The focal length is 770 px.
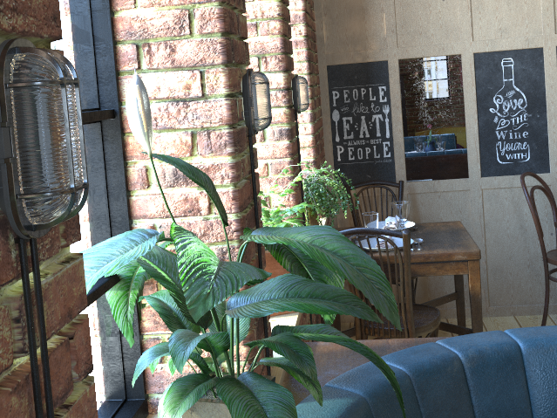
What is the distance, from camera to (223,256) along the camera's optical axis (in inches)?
66.3

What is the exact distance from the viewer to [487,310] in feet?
16.1

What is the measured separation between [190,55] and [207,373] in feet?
2.18

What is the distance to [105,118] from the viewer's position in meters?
1.59

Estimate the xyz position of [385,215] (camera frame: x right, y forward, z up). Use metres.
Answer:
(0.68, 4.88, -0.04)

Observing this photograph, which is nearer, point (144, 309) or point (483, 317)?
point (144, 309)

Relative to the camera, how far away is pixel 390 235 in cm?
319

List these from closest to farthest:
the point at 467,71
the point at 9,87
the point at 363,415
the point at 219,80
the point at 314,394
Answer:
the point at 9,87, the point at 314,394, the point at 219,80, the point at 363,415, the point at 467,71

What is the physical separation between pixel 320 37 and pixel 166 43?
3233 millimetres

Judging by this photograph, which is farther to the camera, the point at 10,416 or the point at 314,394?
the point at 314,394

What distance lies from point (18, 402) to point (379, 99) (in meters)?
4.32

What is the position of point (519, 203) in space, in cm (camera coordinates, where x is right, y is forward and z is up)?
(149, 478, 4)

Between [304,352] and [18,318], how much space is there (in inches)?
28.4

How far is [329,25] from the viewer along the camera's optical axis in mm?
4725

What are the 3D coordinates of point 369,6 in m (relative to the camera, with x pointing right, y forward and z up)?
(0.56, 4.68, 1.25)

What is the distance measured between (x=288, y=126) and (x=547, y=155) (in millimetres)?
2463

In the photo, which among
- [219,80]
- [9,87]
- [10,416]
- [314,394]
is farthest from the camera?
[219,80]

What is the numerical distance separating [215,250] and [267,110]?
343mm

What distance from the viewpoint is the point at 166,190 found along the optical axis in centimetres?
169

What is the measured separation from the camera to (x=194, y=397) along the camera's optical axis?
4.21 feet

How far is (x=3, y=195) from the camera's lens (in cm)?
56

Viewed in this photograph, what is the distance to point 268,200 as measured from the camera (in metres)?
2.90
